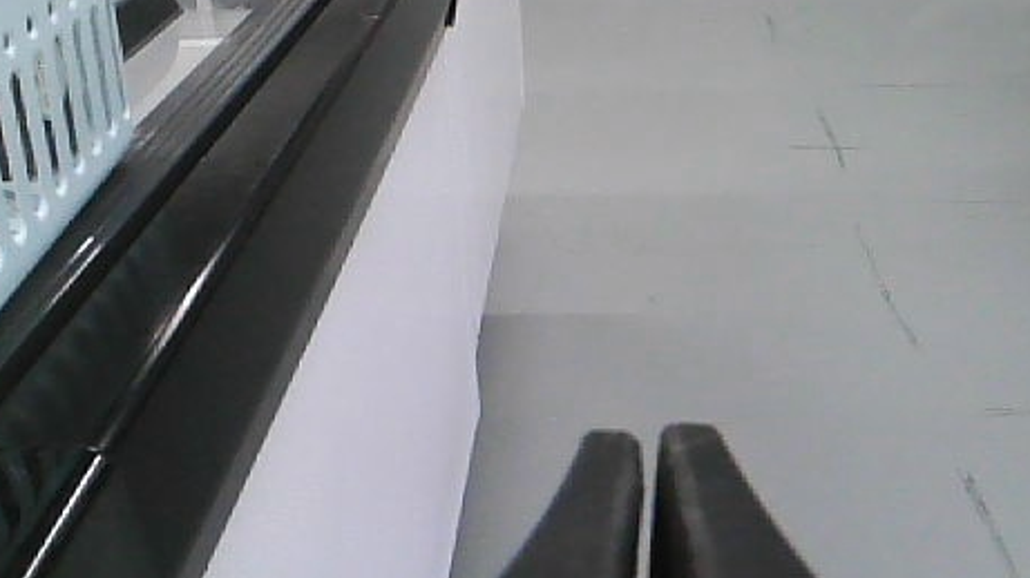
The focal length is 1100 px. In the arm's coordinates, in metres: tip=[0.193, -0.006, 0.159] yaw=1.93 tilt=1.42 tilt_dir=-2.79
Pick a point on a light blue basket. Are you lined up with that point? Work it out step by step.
Light blue basket: at (32, 7)
Going straight down, the gripper lands at: (657, 498)
Offset right in the picture: about -0.184 m
Offset up in the picture: about 0.240 m
Picture right, in the arm's axes = (cos(yaw), sin(yaw)) = (cos(1.93), sin(1.93)) = (-0.352, 0.936)
Picture up, in the arm's axes = (-sin(yaw), cos(yaw)) = (-0.936, -0.352)
Move = offset right * picture right + offset up * picture up = -0.184 * (-0.352, 0.936) + 0.240 * (-0.936, -0.352) = (-0.160, -0.257) m
Goal = tip + move = (0.193, -0.006) + (-0.160, -0.257) = (0.033, -0.263) m
Length of the move = sqrt((-0.160)^2 + (-0.257)^2) = 0.303 m
Lined up (within 0.02 m)? 0.303 >= 0.02, so no
